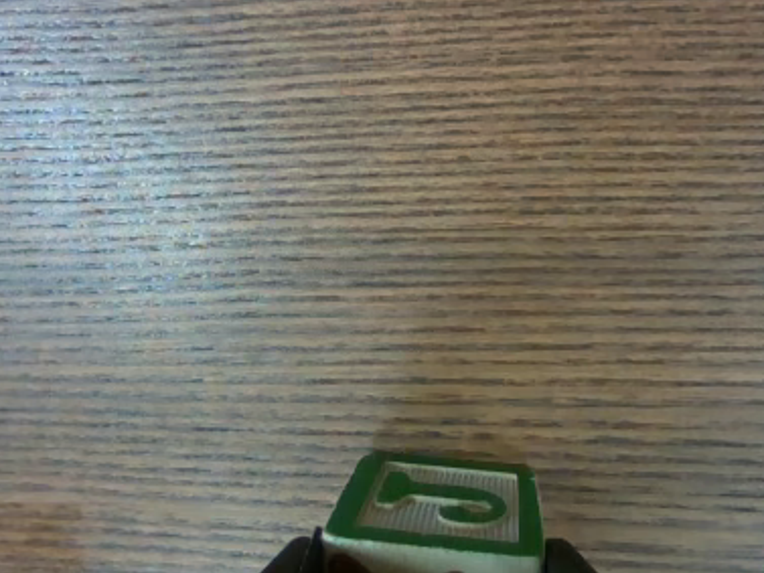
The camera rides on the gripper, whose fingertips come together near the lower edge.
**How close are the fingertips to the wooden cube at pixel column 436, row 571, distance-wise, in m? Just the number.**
0.010

